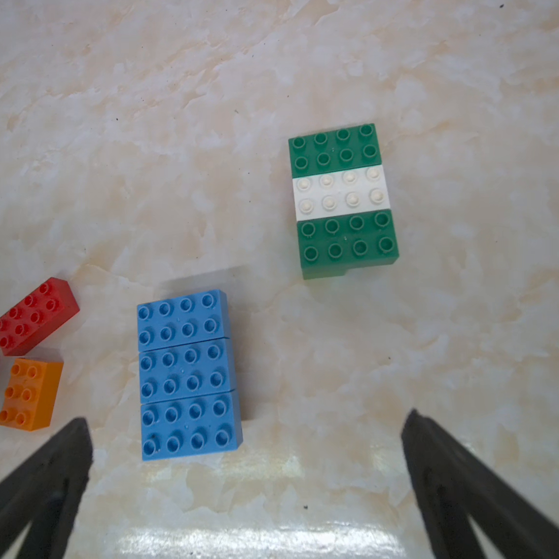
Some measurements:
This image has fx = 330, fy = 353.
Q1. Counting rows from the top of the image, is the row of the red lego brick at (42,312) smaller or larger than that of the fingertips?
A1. The row number is smaller for the red lego brick at (42,312).

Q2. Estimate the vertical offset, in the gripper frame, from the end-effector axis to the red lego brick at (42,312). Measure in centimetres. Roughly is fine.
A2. The TCP, moving up or down in the end effector's frame to center on the red lego brick at (42,312), needs to go 8 centimetres down.

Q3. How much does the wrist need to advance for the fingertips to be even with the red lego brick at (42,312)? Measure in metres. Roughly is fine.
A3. Approx. 0.17 metres.

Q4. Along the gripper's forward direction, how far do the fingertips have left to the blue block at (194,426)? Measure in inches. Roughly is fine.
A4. The blue block at (194,426): 3 inches.

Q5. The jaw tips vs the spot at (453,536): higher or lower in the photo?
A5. The jaw tips are higher in the photo.

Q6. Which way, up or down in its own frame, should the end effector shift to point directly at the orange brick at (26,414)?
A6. In the tool frame, the vertical direction toward the orange brick at (26,414) is down.

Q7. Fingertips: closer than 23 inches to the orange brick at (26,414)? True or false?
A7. true

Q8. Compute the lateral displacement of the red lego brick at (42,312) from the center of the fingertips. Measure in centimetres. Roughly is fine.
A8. For the red lego brick at (42,312): 18 centimetres to the left.

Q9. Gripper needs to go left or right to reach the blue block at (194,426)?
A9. Left for the blue block at (194,426).

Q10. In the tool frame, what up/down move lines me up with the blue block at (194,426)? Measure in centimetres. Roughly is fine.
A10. The up/down offset of the blue block at (194,426) from the tool axis, in gripper coordinates, is 10 centimetres down.

